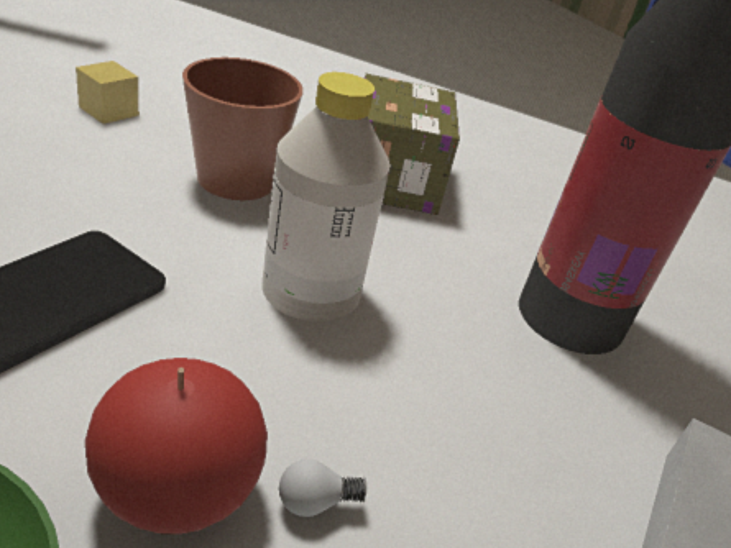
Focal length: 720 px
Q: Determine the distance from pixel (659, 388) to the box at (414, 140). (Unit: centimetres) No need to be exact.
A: 24 centimeters
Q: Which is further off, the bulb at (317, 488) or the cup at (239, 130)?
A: The cup
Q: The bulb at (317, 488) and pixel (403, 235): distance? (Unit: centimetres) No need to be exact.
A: 26 centimeters
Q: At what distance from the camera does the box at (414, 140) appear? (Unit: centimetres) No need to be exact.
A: 53 centimeters
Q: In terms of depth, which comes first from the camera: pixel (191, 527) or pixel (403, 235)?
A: Pixel (191, 527)
